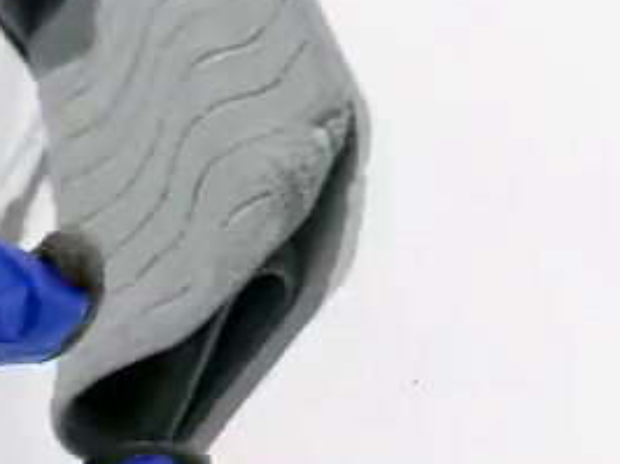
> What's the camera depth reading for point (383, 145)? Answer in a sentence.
It's roughly 238 mm from the lens.
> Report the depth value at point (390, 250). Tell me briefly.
219 mm.
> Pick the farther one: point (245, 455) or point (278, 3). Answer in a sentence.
The farther one is point (278, 3).
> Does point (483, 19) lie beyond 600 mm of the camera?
No
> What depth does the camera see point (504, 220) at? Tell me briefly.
About 195 mm from the camera.
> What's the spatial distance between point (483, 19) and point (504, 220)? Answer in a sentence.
I get 52 mm.
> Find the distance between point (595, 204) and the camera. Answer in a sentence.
That's 179 mm.
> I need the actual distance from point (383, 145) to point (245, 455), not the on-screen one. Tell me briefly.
Roughly 75 mm.
